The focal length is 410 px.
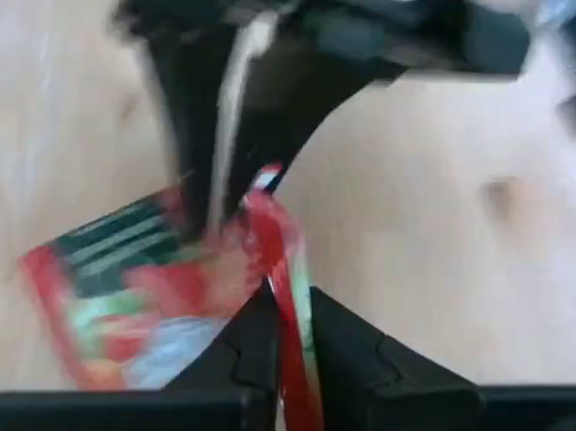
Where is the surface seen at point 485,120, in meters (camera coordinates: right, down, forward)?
(0.102, -0.049, 0.227)

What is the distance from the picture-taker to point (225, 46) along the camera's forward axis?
108mm

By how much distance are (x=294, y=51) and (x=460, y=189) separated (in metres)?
0.12

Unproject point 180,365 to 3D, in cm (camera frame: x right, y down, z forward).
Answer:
(-3.3, 4.7, 12.4)

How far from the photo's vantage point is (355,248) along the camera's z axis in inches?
6.68

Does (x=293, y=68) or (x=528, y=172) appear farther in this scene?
(x=528, y=172)

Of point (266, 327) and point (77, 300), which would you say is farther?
point (77, 300)

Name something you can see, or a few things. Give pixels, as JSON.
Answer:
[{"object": "sachet", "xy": [282, 264]}]

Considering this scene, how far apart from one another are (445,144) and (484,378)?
11.0cm

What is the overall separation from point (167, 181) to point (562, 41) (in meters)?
0.27

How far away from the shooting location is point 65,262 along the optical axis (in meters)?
0.14

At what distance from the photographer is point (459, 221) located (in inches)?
7.42

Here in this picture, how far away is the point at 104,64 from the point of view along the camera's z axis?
19.1cm

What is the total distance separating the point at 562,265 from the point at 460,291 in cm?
5.3

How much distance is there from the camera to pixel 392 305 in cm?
16.0

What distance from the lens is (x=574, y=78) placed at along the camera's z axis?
0.26 m

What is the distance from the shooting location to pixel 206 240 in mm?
142
